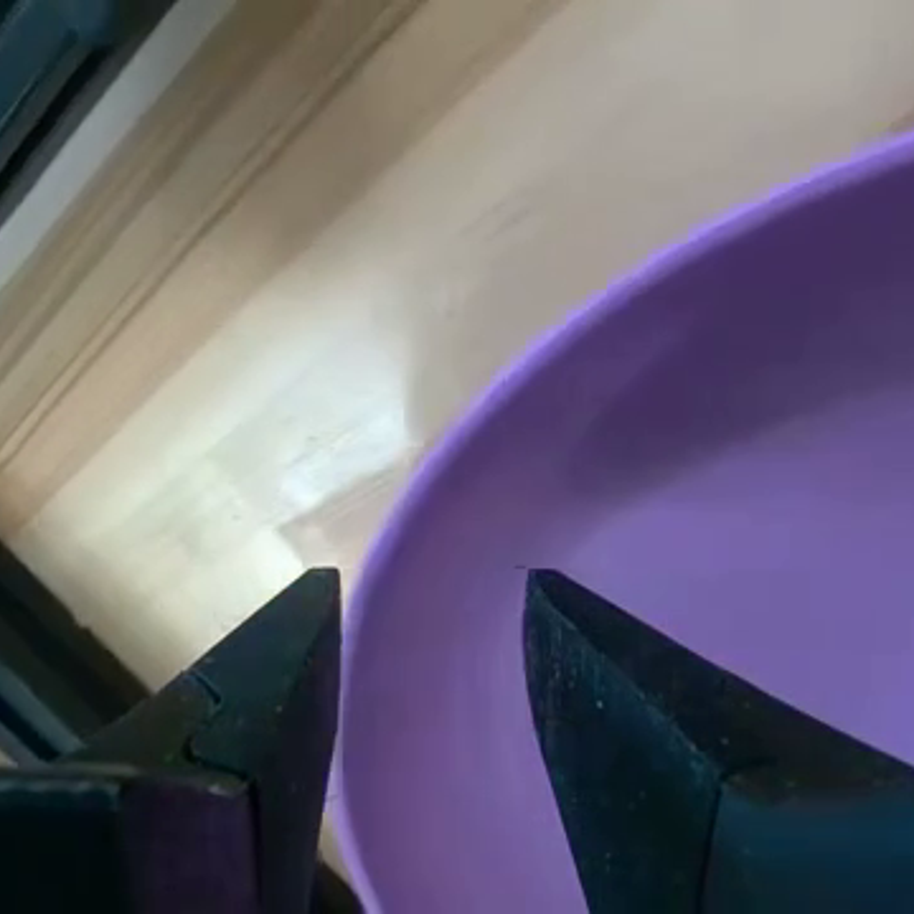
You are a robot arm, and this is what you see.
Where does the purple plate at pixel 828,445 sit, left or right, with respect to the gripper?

right

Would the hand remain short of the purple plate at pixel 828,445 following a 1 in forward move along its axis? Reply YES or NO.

NO

